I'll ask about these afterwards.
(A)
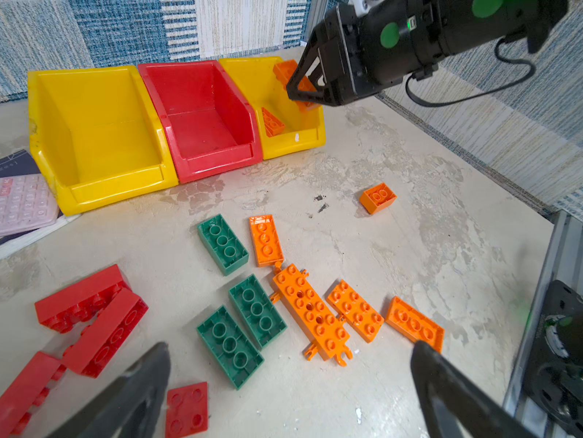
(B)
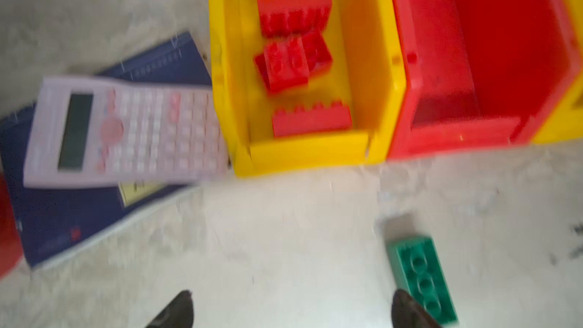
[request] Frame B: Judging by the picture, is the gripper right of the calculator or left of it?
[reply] right
